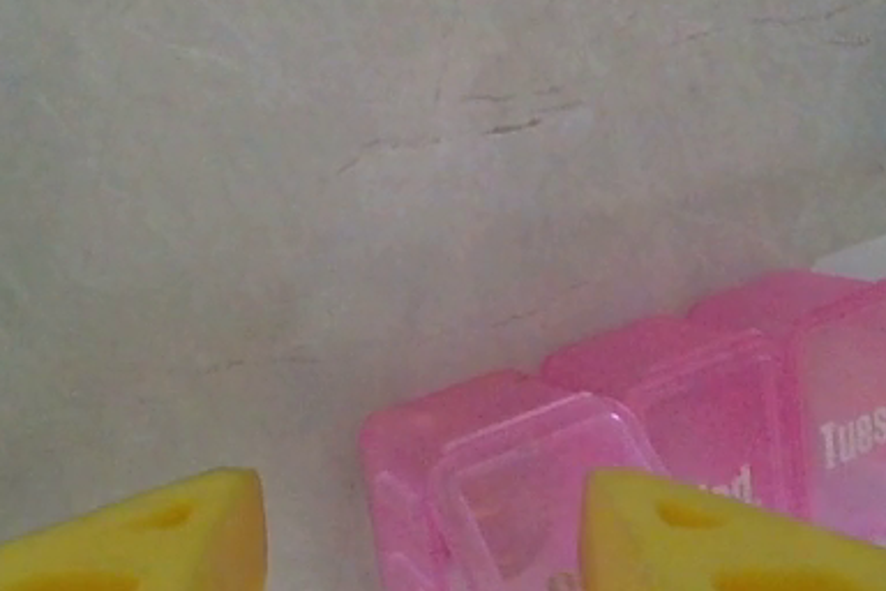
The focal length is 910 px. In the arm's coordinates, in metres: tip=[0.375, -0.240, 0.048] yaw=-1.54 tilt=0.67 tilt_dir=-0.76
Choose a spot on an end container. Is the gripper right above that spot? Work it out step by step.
End container: at (499, 541)
Where the gripper would land: (319, 449)
Error right in the image ≈ 0.013 m
Error up in the image ≈ -0.006 m
Image right, in the arm's axes = (cos(yaw), sin(yaw)) = (cos(-1.54), sin(-1.54)) = (0.031, -1.000)
Image up, in the arm's axes = (-sin(yaw), cos(yaw)) = (1.000, 0.031)
Move = error right · image right + error up · image up = 0.013 · (0.031, -1.000) + (-0.006) · (1.000, 0.031) = (-0.006, -0.013) m
Target = tip + move = (0.375, -0.240) + (-0.006, -0.013) = (0.369, -0.253) m
Length of the move = √((-0.006)² + (-0.013)²) = 0.014 m
Lined up (within 0.02 m)? 0.014 < 0.02, so yes
